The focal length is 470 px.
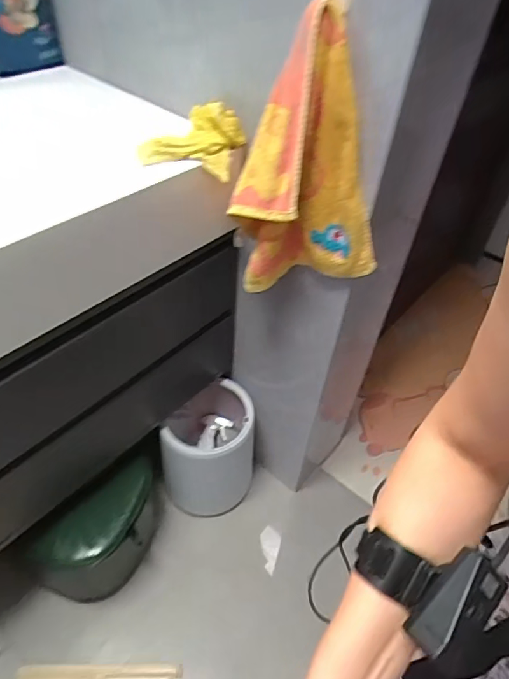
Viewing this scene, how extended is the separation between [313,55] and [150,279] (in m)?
0.391

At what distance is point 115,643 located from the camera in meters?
1.059

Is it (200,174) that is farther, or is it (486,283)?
(486,283)

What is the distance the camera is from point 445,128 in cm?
70.2

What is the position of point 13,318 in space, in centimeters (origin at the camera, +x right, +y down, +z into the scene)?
(-30.3, -2.7, 58.5)

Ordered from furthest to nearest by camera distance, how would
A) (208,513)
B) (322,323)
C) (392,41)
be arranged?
(208,513), (322,323), (392,41)

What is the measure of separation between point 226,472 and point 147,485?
11.87 inches

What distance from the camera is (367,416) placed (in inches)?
57.12

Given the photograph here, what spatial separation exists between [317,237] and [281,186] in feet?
0.355

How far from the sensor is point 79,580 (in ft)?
3.442

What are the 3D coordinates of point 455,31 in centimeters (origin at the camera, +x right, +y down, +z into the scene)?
(24.3, -37.1, 56.3)

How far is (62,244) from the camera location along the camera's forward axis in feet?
1.936

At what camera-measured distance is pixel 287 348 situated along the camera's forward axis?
1040mm

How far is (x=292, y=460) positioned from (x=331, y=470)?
15.4cm

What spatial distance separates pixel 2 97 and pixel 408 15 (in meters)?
0.723

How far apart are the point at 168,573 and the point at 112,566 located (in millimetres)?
135

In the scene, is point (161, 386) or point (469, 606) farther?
point (161, 386)

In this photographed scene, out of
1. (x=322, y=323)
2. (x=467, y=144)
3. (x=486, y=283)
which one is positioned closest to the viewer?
(x=322, y=323)

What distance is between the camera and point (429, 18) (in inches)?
19.56

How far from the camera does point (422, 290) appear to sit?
1.879m

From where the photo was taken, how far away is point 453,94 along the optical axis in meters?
0.660

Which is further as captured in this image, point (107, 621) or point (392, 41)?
point (107, 621)

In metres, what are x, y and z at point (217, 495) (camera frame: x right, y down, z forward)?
(-0.096, 0.407, 1.221)
